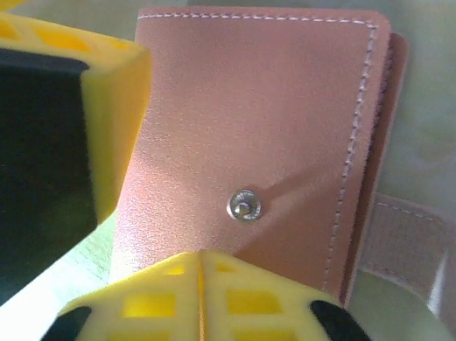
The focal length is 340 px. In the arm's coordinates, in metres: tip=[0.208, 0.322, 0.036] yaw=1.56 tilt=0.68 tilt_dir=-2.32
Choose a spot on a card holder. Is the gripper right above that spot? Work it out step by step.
Card holder: at (261, 115)
Where the gripper would land: (234, 243)
Error right in the picture ≈ 0.017 m
Error up in the picture ≈ 0.041 m
Picture right, in the arm's axes = (cos(yaw), sin(yaw)) = (cos(1.56), sin(1.56)) = (0.011, 1.000)
Picture up, in the arm's axes = (-sin(yaw), cos(yaw)) = (-1.000, 0.011)
Move = error right · picture right + error up · picture up = 0.017 · (0.011, 1.000) + 0.041 · (-1.000, 0.011) = (-0.041, 0.017) m
Target = tip + move = (0.208, 0.322) + (-0.041, 0.017) = (0.167, 0.339) m
Distance to move = √((-0.041)² + 0.017²) = 0.044 m
Lined up (within 0.02 m)? 0.044 ≥ 0.02, so no
